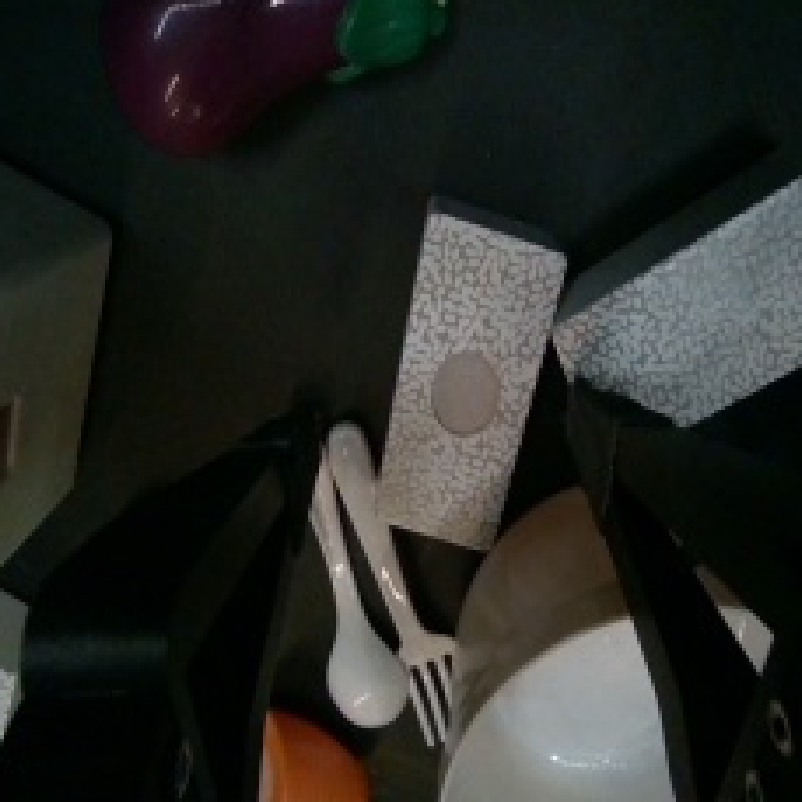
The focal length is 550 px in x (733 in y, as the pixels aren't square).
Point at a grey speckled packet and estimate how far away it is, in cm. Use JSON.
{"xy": [467, 379], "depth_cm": 14.8}
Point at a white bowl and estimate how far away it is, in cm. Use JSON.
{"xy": [635, 695], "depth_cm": 19.2}
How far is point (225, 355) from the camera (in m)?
0.174
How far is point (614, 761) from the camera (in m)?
0.199
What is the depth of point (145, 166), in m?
0.160
